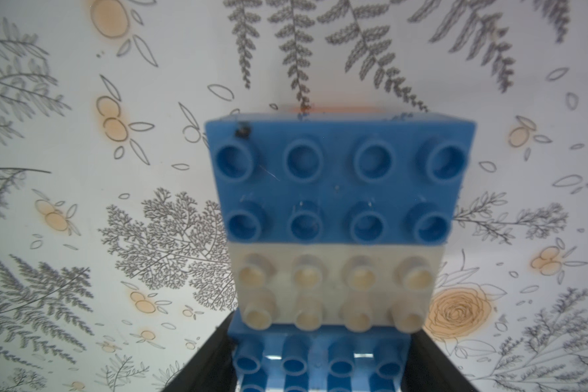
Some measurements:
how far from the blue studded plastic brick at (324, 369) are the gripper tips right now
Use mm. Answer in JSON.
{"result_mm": 17}
